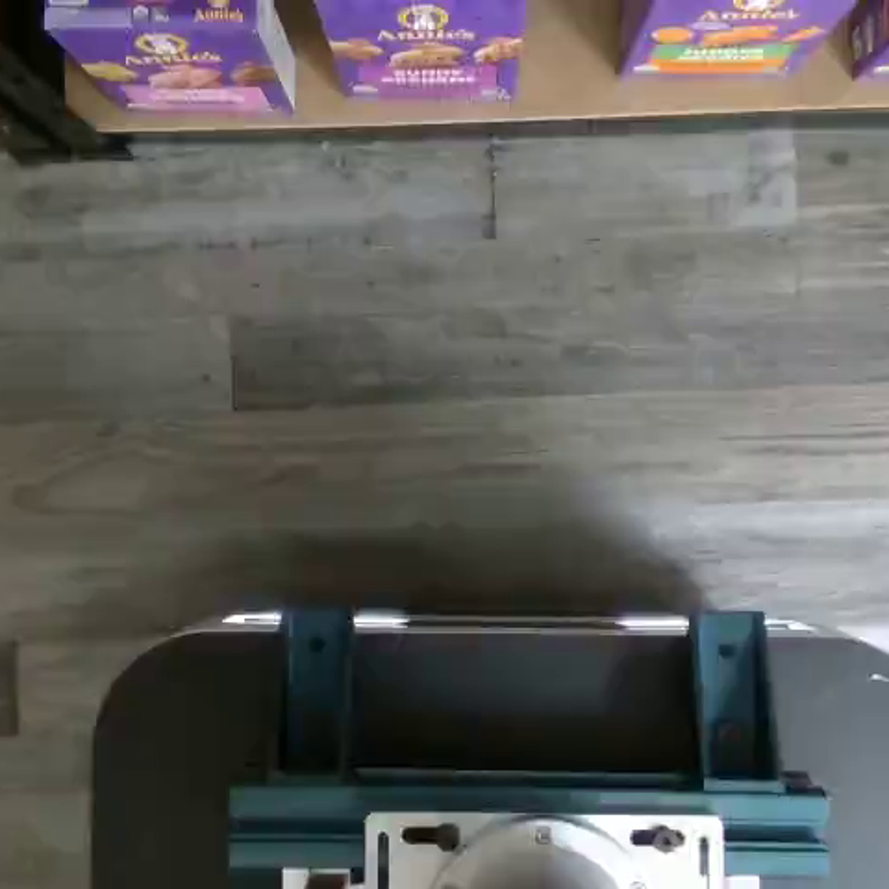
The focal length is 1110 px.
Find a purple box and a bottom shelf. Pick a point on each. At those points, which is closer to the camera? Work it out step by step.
Purple box: at (173, 54), depth: about 77.4 cm
Bottom shelf: at (569, 84), depth: about 91.8 cm
Compare the depths: 77.4 < 91.8
Answer: purple box
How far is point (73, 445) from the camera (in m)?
0.997
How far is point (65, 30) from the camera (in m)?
0.730
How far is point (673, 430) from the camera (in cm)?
98.3
